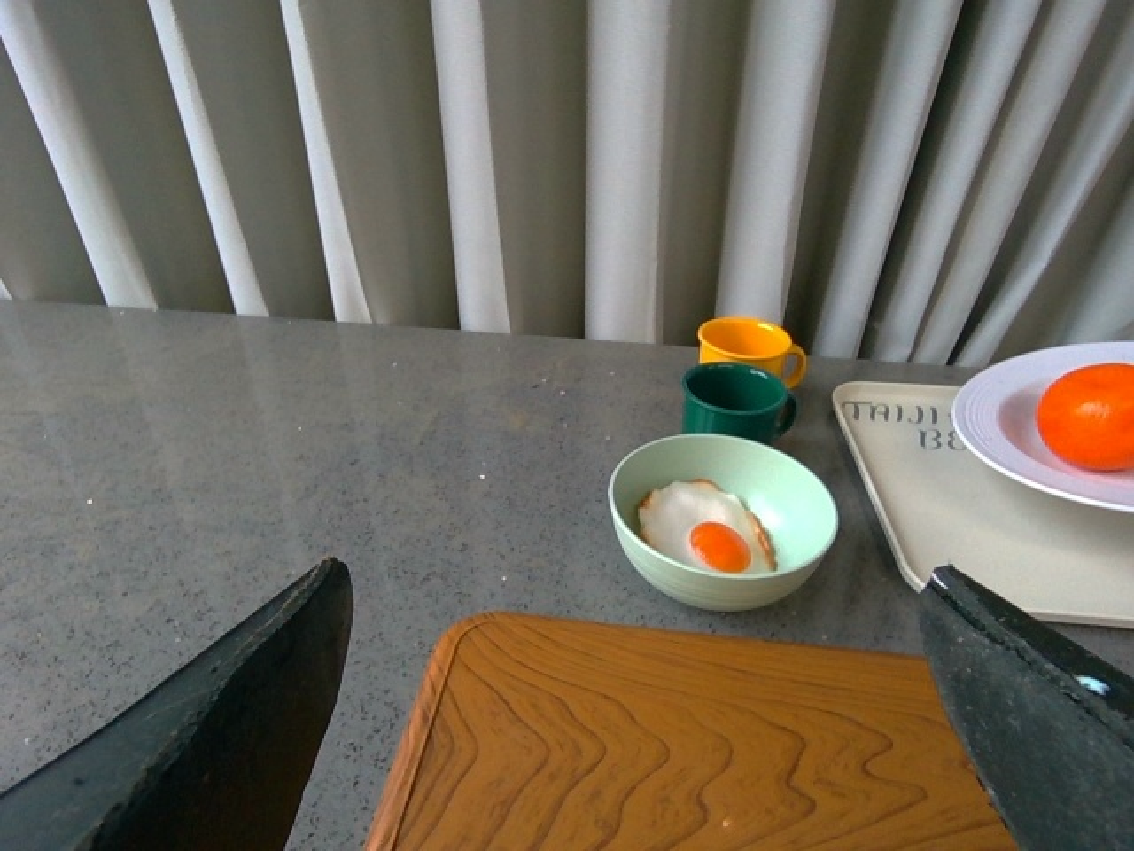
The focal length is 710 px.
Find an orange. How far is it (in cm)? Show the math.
Pixel: (1085, 415)
Edge pixels: (1084, 367), (1084, 467)
Apparent size = 467 - 367 = 100 px
Real size: about 6.8 cm
Depth = focal length * real size / apparent size = 710 * 6.8 / 100 = 48.3 cm
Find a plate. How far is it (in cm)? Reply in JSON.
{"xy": [994, 406], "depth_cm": 50.1}
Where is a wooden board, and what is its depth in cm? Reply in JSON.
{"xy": [560, 734], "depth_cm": 32.1}
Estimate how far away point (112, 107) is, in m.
0.653
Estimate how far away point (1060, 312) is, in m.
0.654
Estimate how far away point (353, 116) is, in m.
0.603
